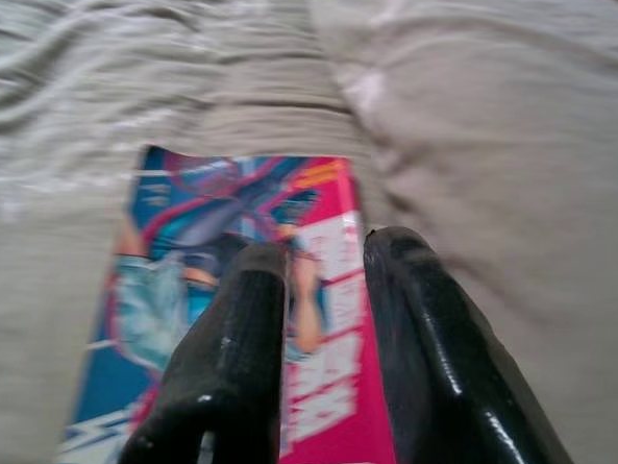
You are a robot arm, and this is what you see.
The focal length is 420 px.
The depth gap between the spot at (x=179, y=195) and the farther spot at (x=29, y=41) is 10.4 cm.
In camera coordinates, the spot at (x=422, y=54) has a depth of 27.7 cm.
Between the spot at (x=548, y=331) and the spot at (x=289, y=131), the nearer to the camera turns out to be the spot at (x=548, y=331).
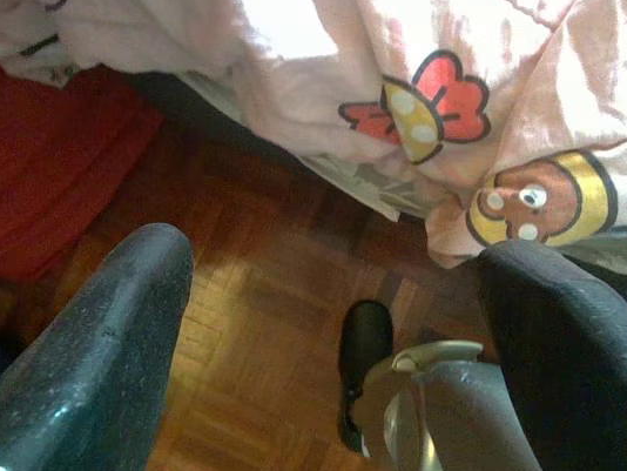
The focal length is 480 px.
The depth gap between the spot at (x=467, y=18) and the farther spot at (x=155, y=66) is 8.7 cm.
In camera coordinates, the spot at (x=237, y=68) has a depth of 28.3 cm.
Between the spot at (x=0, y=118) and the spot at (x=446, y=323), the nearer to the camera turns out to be the spot at (x=0, y=118).
